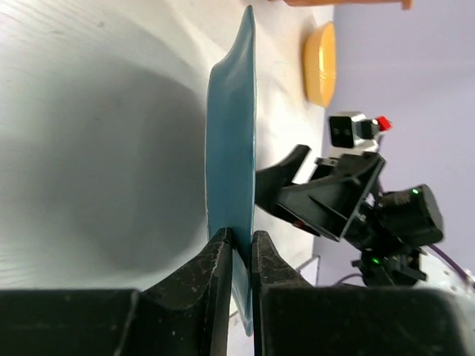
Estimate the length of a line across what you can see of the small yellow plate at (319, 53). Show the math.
Real span ≈ 13.3 cm
Edges: (318, 28), (320, 106)
Span in pixels = √((320 - 318)² + (106 - 28)²) = 78 px
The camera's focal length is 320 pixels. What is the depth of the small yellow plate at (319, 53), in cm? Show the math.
Distance from the camera = focal length × real span / span in pixels = 320 × 13.3 / 78 = 54.6 cm
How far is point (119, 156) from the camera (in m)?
0.21
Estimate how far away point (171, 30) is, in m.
0.24
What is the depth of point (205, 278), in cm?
8.7
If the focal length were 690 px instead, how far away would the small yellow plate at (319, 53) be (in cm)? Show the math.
Distance from the camera = focal length × real span / span in pixels = 690 × 13.3 / 78 = 117.7 cm
